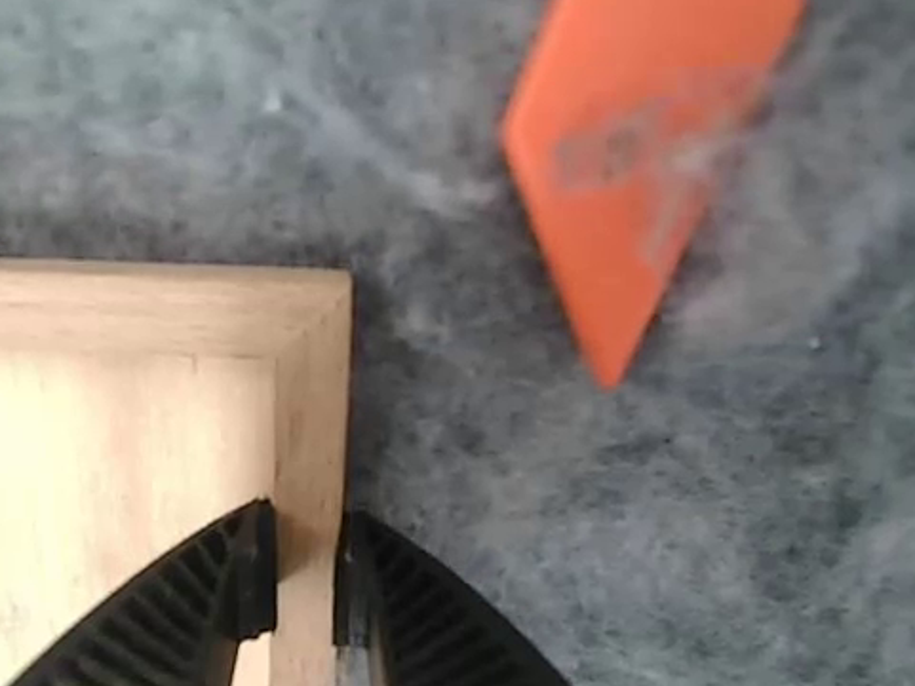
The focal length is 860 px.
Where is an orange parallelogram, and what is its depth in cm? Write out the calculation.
Position in the image: (655, 107)
Edge pixels: (518, 79), (715, 174)
Span in the image = √((715 - 518)² + (174 - 79)²) = 219 px
Physical span ≈ 2.6 cm
Depth = focal length × physical span / span in the image = 860 × 2.6 / 219 = 10.2 cm
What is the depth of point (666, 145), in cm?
9.9
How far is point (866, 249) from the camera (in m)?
0.11
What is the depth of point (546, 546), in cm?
12.6
